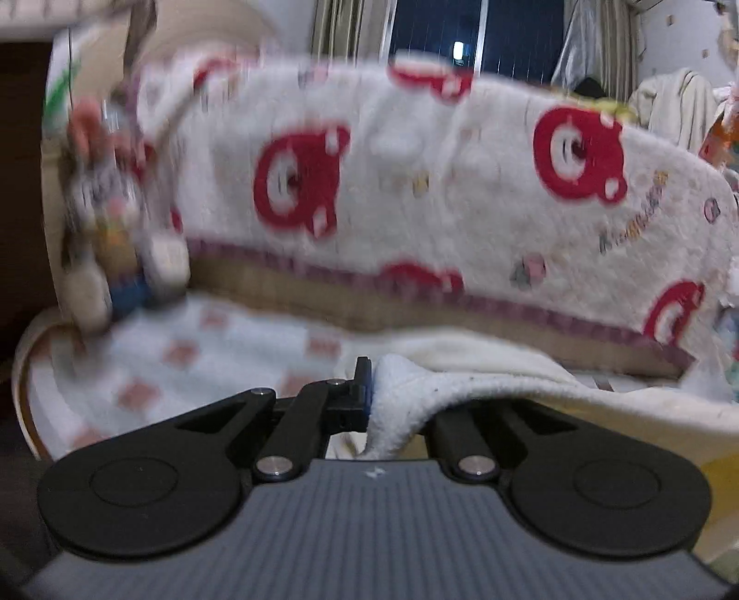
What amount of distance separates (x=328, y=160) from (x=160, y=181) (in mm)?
420

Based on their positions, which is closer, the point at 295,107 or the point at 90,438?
the point at 90,438

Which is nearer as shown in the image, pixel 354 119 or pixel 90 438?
pixel 90 438

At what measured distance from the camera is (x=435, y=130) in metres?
0.64

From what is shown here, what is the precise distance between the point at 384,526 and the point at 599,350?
0.85 metres

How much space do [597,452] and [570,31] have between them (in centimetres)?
310.4

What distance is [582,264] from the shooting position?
2.124 feet

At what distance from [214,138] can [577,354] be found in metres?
0.98

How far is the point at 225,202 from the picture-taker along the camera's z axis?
0.74 metres

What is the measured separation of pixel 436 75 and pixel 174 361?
735mm

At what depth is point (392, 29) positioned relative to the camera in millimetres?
2172

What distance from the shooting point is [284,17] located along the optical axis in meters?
1.68

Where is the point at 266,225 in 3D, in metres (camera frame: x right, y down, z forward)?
(-0.236, -0.138, 0.748)

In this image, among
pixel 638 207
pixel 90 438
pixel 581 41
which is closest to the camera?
pixel 90 438

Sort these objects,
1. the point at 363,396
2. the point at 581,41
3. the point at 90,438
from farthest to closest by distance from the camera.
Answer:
1. the point at 581,41
2. the point at 90,438
3. the point at 363,396

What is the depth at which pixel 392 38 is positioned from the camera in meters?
2.20

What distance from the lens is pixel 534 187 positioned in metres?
0.62

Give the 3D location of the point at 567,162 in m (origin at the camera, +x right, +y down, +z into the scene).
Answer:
(0.393, -0.251, 0.597)

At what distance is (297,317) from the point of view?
0.72m

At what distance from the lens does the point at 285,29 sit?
5.769 feet

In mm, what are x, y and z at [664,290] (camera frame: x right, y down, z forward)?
(687, 7, 611)

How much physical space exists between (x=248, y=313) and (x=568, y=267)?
2.231 ft

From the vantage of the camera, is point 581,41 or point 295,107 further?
point 581,41
